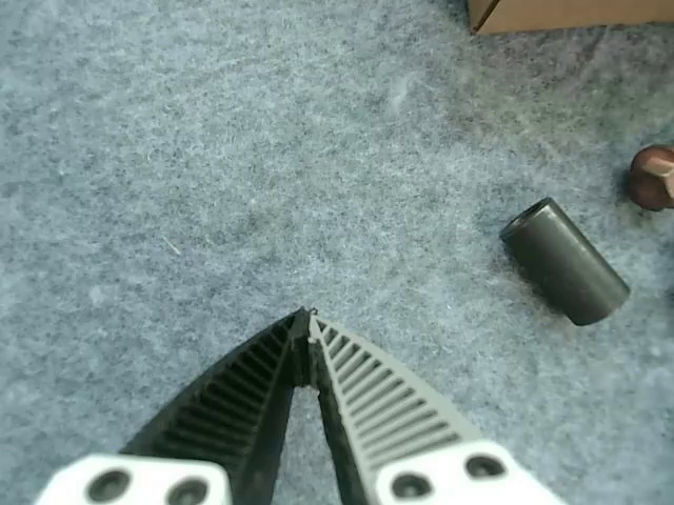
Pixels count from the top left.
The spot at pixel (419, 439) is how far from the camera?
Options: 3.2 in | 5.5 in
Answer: 3.2 in
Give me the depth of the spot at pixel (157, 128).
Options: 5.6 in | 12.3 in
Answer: 5.6 in
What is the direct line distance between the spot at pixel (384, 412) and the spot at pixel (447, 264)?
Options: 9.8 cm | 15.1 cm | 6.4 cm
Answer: 6.4 cm
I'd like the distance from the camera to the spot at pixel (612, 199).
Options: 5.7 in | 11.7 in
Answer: 5.7 in
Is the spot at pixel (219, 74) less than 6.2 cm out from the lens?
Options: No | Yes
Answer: No
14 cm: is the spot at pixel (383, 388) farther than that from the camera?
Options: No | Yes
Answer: No
